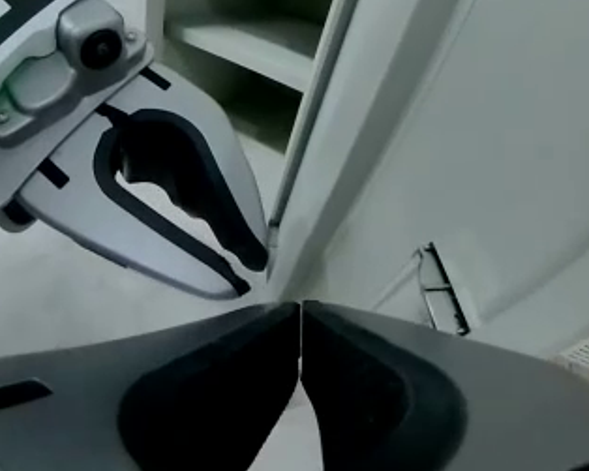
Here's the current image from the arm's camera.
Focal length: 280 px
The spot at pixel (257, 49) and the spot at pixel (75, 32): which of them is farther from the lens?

The spot at pixel (257, 49).

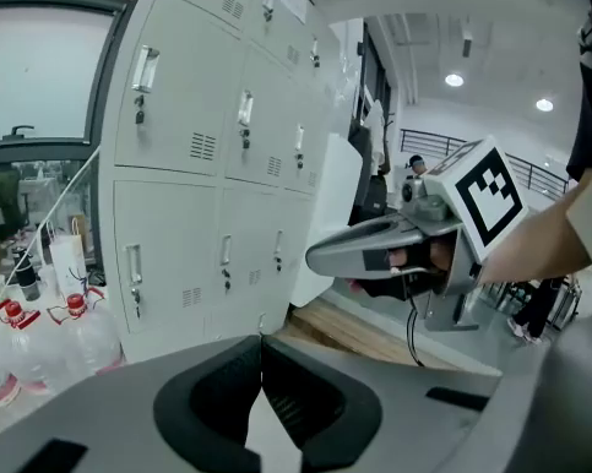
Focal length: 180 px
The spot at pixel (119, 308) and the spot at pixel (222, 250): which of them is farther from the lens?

The spot at pixel (222, 250).

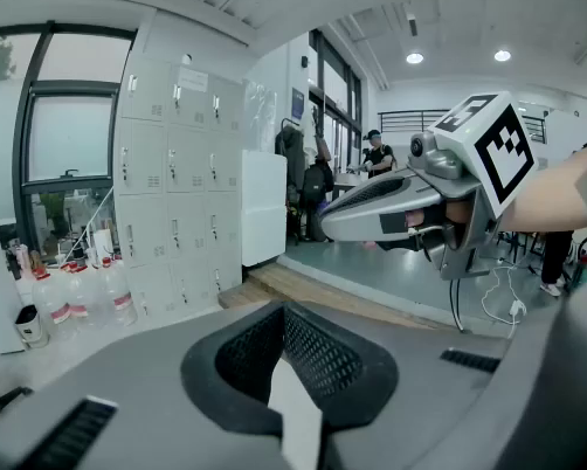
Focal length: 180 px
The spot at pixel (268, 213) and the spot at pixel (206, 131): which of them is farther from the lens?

The spot at pixel (268, 213).

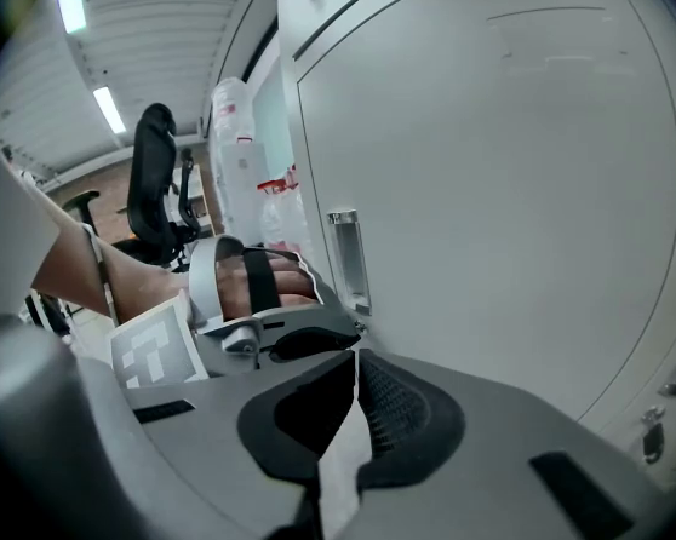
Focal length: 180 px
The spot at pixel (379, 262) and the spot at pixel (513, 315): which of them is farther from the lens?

The spot at pixel (379, 262).

